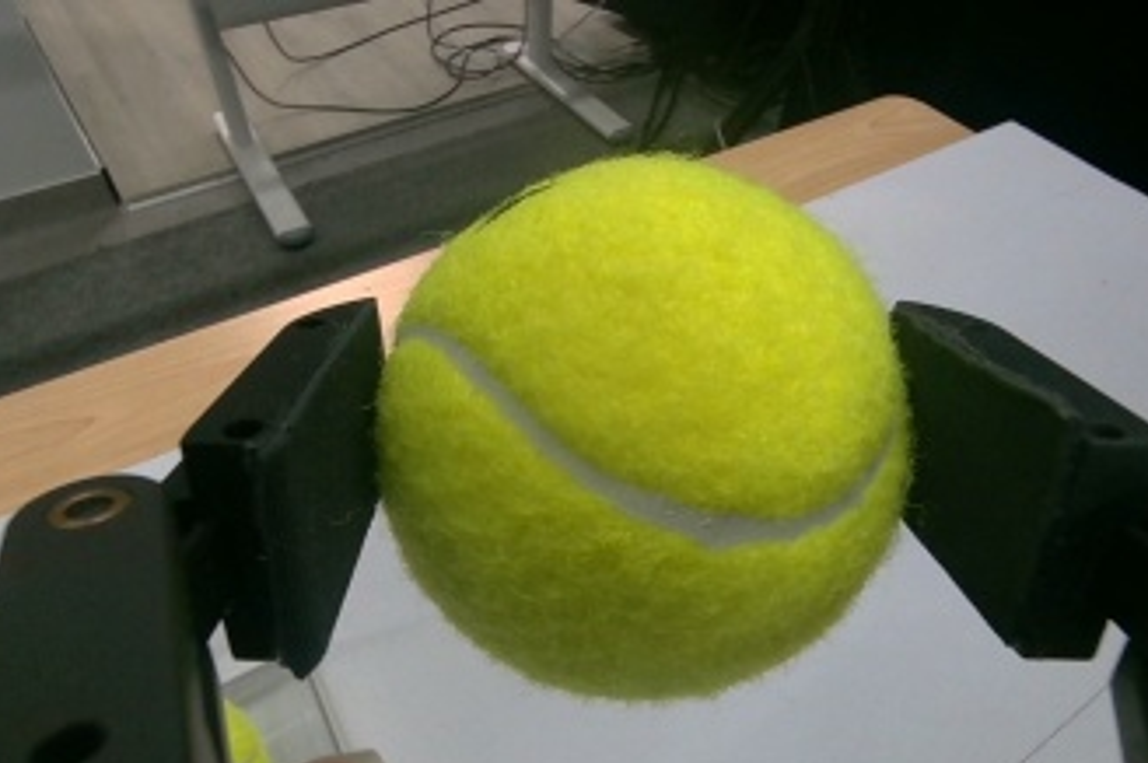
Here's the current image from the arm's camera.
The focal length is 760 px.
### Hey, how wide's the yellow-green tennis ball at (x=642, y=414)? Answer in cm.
6.7

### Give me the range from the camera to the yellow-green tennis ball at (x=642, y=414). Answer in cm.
8.2

